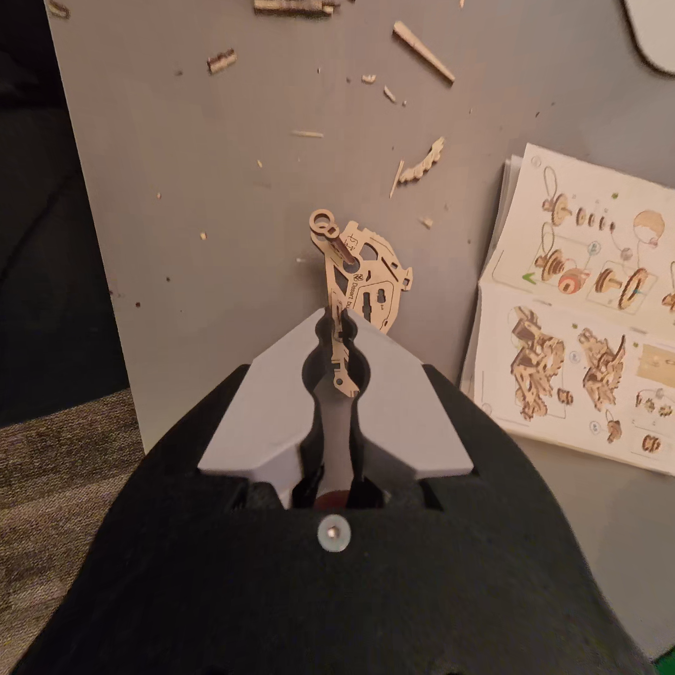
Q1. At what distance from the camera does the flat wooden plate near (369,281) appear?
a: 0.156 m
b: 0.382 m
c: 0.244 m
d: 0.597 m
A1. a

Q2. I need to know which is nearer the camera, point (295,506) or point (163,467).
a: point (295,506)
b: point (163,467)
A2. b

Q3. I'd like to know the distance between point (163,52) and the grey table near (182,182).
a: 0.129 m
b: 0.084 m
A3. b

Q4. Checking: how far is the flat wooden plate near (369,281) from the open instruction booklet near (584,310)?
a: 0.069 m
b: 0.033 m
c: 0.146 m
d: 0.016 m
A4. c

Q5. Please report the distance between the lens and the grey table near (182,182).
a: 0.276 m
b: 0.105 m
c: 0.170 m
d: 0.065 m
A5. c

